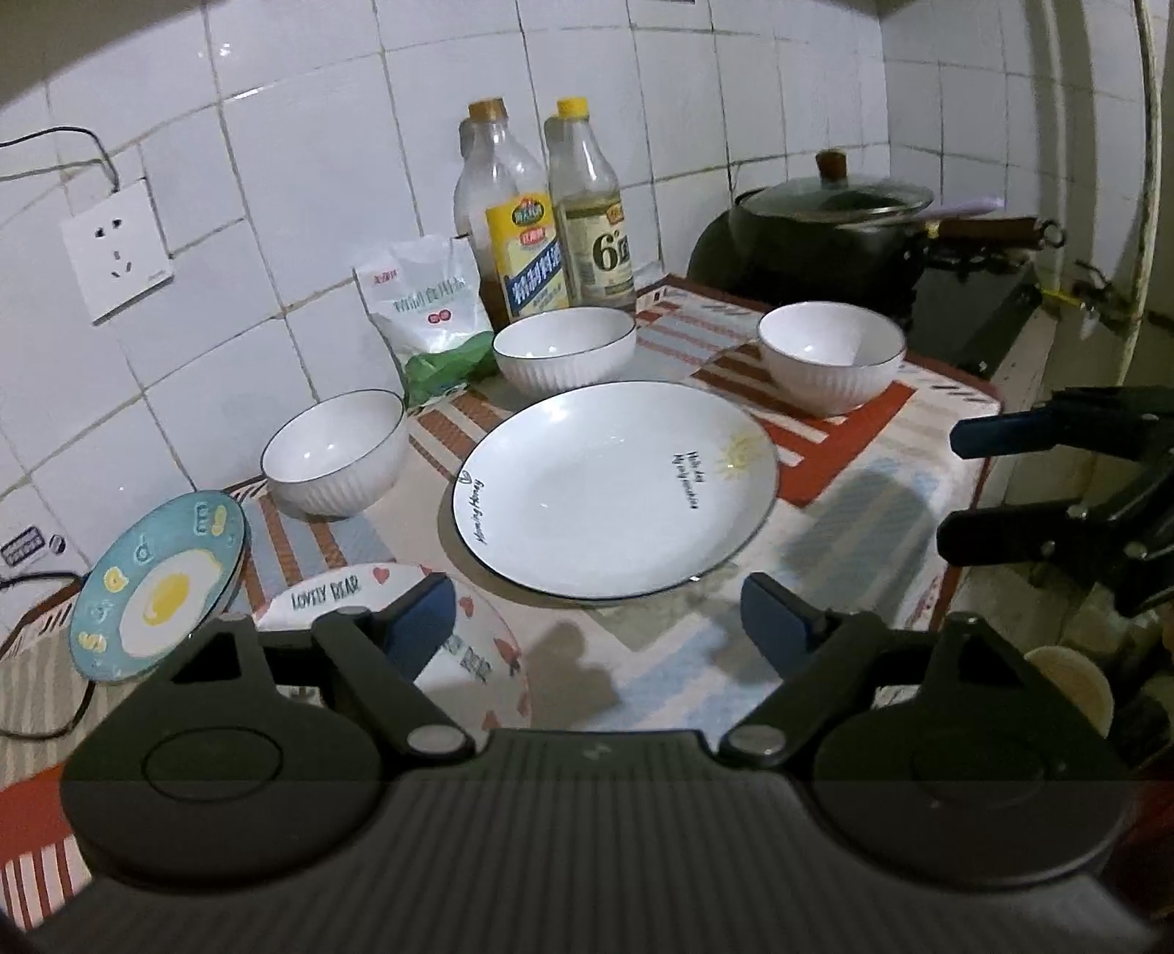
Would you say the big white plate at pixel (609, 492) is wider than 300mm?
A: Yes
B: No
B: No
